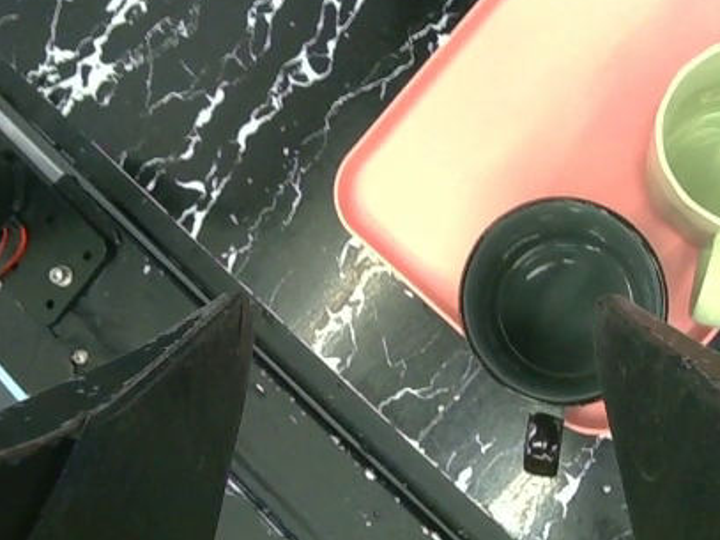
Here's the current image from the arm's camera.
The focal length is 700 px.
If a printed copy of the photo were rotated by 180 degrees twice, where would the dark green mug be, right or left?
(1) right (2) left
1
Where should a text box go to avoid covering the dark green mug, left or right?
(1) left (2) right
1
